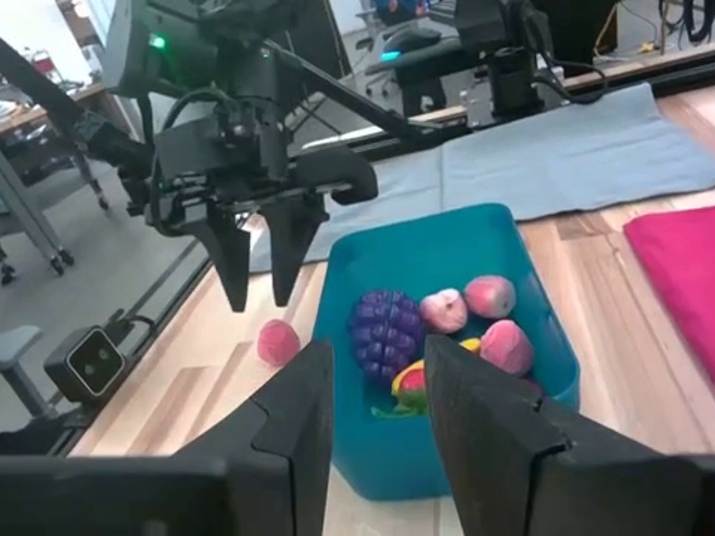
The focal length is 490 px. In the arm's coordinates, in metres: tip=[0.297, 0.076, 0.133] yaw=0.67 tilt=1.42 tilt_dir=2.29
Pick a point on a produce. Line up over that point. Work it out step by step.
Produce: pixel (386, 325)
Where the gripper would land: below the image
Error right in the image ≈ -0.007 m
Error up in the image ≈ 0.163 m
Image right, in the arm's axes = (cos(yaw), sin(yaw)) = (cos(0.67), sin(0.67)) = (0.784, 0.621)
Image up, in the arm's axes = (-sin(yaw), cos(yaw)) = (-0.621, 0.784)
Move = error right · image right + error up · image up = -0.007 · (0.784, 0.621) + 0.163 · (-0.621, 0.784) = (-0.107, 0.123) m
Goal = tip + move = (0.297, 0.076) + (-0.107, 0.123) = (0.190, 0.199) m
Length of the move = √((-0.107)² + 0.123²) = 0.163 m
Lined up before the move (within 0.02 m)? 0.163 ≥ 0.02, so no
